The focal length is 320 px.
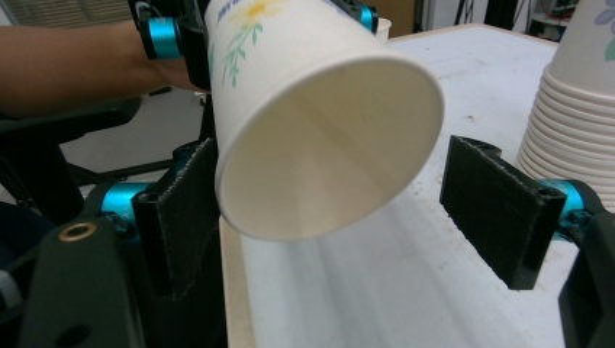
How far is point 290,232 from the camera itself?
0.125 metres

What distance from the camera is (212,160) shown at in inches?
3.96

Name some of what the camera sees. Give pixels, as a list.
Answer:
- cup (319, 123)

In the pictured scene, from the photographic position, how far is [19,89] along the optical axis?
31.6 cm

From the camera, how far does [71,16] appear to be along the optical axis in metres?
1.561

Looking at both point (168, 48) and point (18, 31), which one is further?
point (18, 31)

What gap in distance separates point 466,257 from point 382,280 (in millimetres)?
57

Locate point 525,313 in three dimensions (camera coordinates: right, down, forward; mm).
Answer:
(119, 76, 170)

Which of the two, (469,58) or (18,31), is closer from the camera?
(18,31)

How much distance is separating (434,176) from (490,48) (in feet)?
1.184

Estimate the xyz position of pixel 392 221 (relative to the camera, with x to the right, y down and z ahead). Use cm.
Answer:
(6.3, 3.5, 23.4)

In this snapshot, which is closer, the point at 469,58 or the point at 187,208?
the point at 187,208

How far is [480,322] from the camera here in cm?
16.9

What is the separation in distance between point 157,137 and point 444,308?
1881 mm

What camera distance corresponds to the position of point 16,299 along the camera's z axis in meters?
0.064

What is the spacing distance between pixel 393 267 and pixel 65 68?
13.74 inches

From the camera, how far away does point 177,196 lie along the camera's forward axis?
2.99 inches

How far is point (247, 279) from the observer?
210mm
